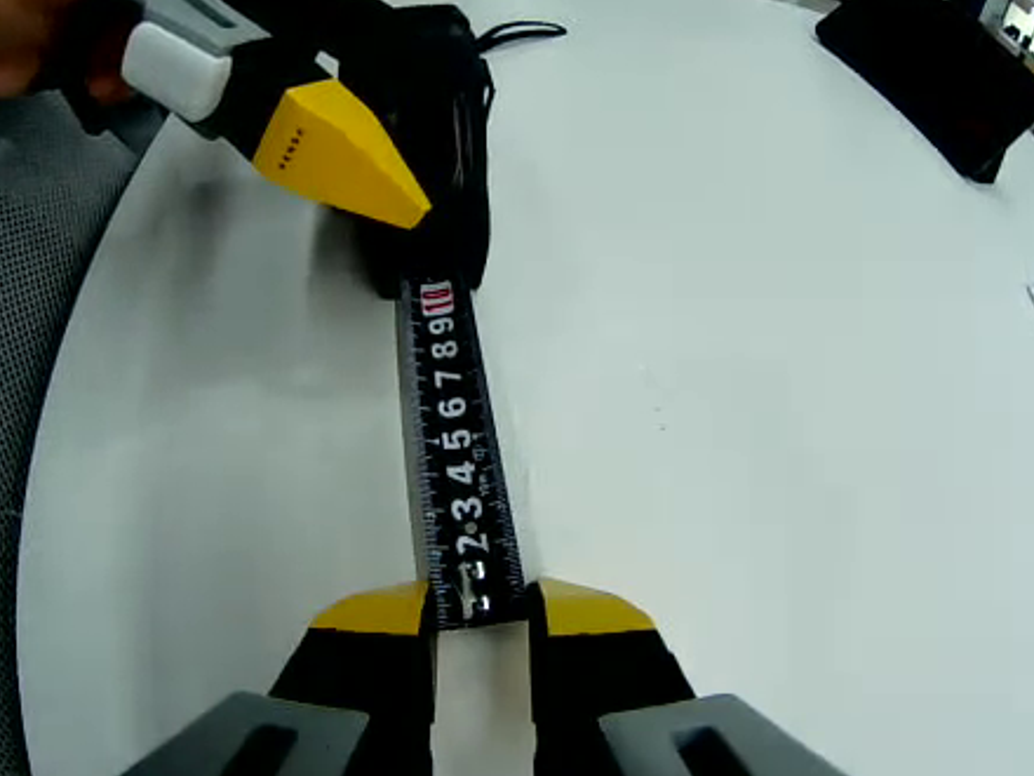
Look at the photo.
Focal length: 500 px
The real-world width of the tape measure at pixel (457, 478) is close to 2.4 cm.
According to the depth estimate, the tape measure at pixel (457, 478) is 12.5 cm from the camera.
